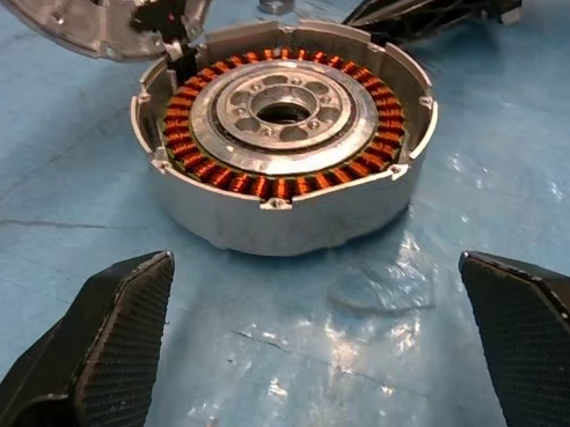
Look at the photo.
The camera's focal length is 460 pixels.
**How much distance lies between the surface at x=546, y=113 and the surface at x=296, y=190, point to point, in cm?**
Estimated: 12.6 cm.

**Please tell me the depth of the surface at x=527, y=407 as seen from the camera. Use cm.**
It's 7.8 cm away.

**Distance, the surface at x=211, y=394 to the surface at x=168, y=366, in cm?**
Roughly 1.4 cm.

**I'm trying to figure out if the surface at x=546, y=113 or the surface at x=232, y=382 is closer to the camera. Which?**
The surface at x=232, y=382, it seems.

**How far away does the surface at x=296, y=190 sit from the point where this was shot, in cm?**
It's 13.0 cm away.

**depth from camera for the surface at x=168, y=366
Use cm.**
The camera is 12.0 cm from the surface at x=168, y=366.

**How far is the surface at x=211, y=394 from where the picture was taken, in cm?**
Somewhere near 11.5 cm.

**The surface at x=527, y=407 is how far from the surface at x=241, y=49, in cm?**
Around 14.6 cm.

